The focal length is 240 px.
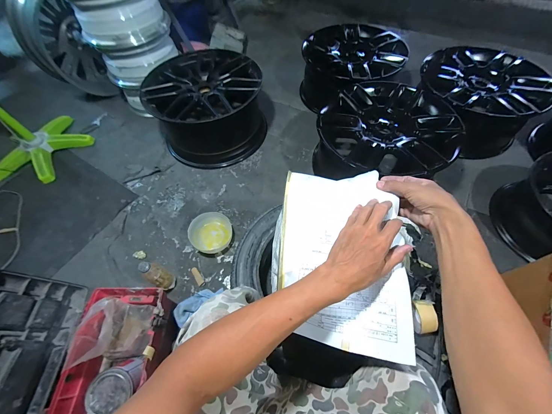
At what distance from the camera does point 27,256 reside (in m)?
0.992

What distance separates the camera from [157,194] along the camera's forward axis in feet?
3.437

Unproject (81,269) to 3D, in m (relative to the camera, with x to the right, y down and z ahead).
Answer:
(-0.722, 0.233, 0.883)

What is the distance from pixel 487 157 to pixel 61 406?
1710mm

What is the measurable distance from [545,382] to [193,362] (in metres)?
0.350

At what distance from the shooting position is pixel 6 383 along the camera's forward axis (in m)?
0.518

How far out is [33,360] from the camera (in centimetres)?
56.4

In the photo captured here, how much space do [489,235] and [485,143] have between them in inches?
17.59

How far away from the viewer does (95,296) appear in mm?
671

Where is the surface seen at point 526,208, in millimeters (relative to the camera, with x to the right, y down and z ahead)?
(903, 5, 857)

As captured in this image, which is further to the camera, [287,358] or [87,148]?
[87,148]

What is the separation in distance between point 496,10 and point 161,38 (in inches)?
78.41

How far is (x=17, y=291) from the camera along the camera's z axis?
1.883ft

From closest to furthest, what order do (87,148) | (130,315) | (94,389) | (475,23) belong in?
(94,389), (130,315), (87,148), (475,23)

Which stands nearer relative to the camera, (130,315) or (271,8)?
(130,315)

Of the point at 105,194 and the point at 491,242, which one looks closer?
the point at 491,242

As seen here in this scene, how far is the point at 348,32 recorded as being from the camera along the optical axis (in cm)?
128.9

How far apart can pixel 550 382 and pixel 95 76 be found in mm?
2108

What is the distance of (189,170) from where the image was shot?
1118 mm

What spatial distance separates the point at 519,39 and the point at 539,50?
0.468 feet

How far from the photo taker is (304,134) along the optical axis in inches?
46.59

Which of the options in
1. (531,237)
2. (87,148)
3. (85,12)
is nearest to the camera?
(531,237)

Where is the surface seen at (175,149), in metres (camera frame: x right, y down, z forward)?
(-0.500, -0.282, 1.177)
